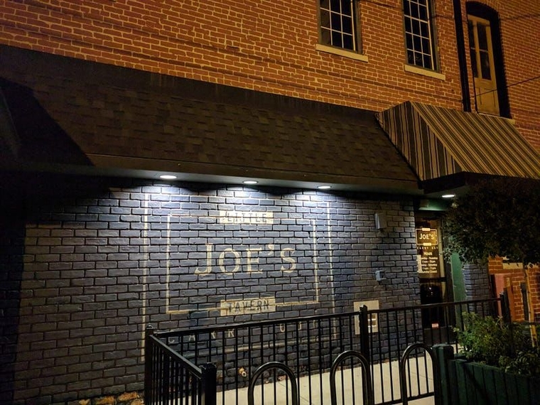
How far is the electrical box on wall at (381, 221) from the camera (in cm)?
725.6
